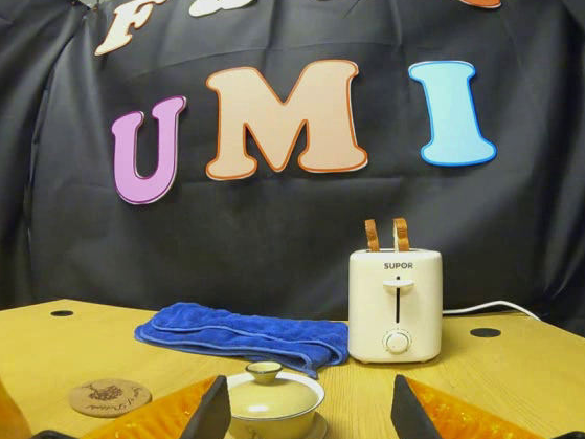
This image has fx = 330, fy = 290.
A list sorted from nearest to farthest from the camera puts the teacup lid before the white toaster. Is that order wrong or correct? -> correct
If the white toaster were shoved to the left across the picture, would it head toward the middle or the edge? -> the middle
With y measured upward from the image's bottom edge, which of the teacup lid or the white toaster comes first when sorting by y descending? -> the white toaster
If the photo were rotated a quarter turn counterclockwise, would the white toaster end up nearer the top or bottom? -> top
If the true camera distance of the teacup lid were mistakenly recorded as the distance of the white toaster, would the recorded value for the white toaster be too low or too high? -> too low
